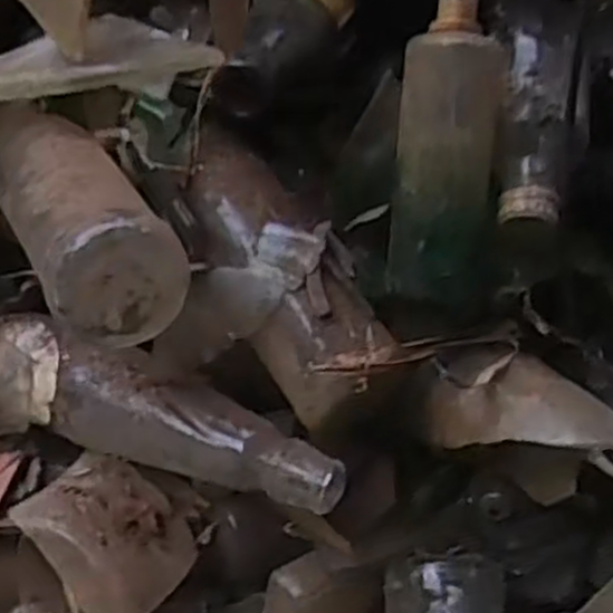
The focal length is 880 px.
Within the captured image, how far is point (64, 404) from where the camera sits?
460mm

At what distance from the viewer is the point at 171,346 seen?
44.5cm

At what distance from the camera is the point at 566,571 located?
1.457 feet

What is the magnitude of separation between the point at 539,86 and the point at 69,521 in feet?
1.05

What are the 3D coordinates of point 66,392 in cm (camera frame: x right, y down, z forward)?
(-12.5, 4.5, 46.0)

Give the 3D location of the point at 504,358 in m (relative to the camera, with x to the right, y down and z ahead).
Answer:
(0.092, 0.024, 0.406)

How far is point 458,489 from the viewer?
0.46 m

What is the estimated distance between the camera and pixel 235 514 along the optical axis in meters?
0.49

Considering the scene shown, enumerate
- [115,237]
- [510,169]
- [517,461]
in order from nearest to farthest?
[115,237], [510,169], [517,461]

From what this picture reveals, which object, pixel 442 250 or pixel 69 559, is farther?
pixel 69 559

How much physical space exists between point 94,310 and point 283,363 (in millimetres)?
93

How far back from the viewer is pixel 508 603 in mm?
443

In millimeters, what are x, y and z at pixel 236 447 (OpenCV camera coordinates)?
(-34, 68, 423)

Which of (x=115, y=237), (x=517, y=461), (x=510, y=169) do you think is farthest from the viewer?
(x=517, y=461)

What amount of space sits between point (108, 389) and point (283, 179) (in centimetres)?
14.0

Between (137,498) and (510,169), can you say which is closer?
(510,169)

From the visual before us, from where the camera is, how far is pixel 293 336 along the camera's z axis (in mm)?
414

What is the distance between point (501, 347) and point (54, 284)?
20.8 centimetres

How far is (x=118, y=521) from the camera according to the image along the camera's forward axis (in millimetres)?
465

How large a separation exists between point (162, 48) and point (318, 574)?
0.28 metres

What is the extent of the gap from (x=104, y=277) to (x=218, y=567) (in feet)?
0.64

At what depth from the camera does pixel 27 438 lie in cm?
50.4
